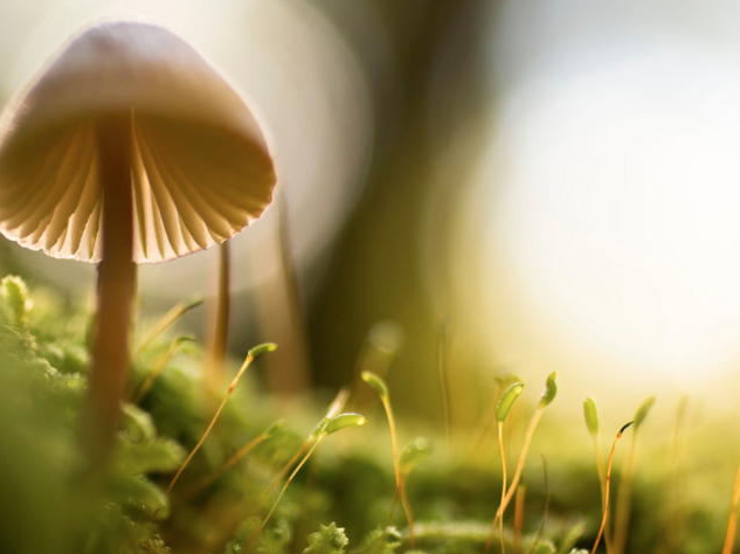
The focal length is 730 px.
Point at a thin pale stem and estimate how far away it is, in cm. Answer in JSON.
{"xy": [112, 290], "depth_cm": 4.9}
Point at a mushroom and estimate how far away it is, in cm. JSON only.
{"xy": [122, 177], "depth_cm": 5.0}
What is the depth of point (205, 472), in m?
0.065
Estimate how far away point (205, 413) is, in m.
0.069
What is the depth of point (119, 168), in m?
0.049
